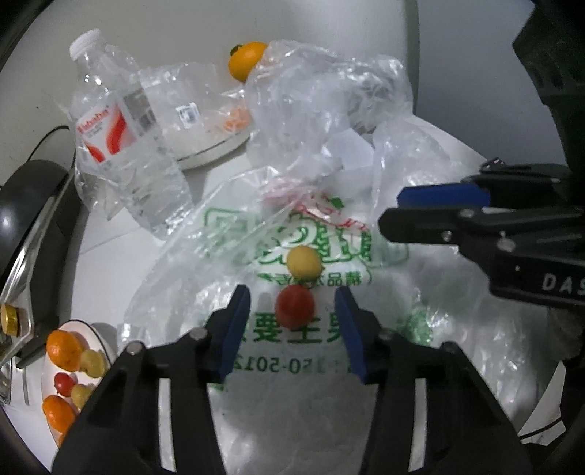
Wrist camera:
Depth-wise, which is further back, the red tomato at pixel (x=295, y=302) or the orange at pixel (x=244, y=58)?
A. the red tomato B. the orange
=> B
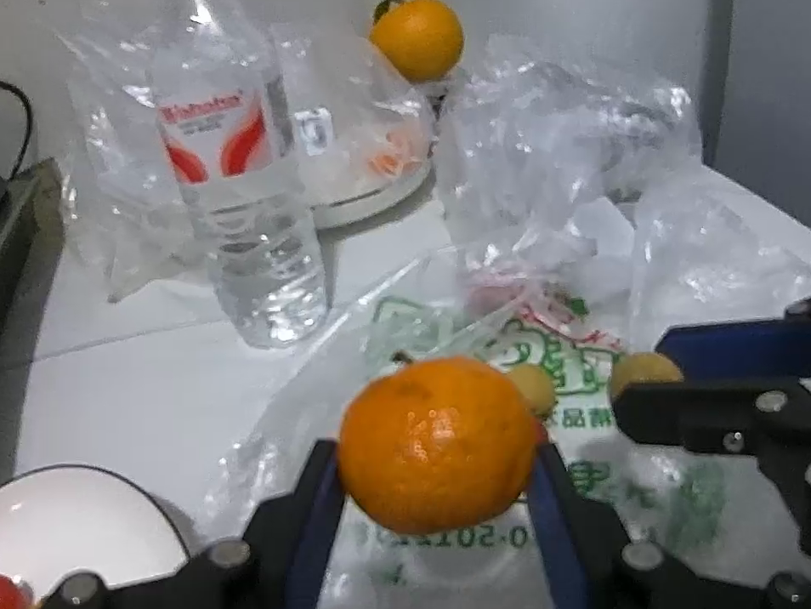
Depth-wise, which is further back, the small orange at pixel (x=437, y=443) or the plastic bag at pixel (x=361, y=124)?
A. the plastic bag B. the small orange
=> A
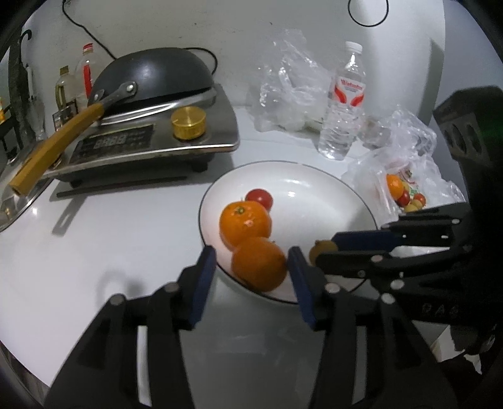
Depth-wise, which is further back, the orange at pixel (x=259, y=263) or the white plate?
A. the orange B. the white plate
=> B
